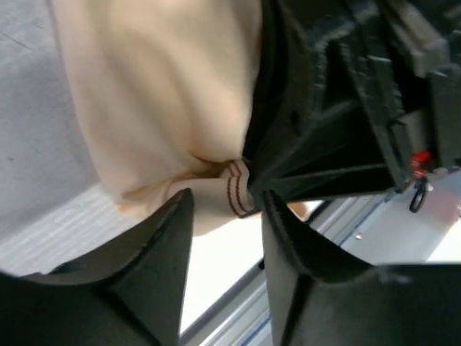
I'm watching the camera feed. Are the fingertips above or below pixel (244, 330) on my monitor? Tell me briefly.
The fingertips appear above pixel (244, 330) in the frame.
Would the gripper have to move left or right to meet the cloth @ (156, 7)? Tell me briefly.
Relative to the end effector, the cloth @ (156, 7) falls on the left.
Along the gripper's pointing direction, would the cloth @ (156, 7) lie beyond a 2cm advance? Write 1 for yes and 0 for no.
1
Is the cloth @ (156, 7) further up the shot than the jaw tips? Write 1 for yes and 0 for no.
1.
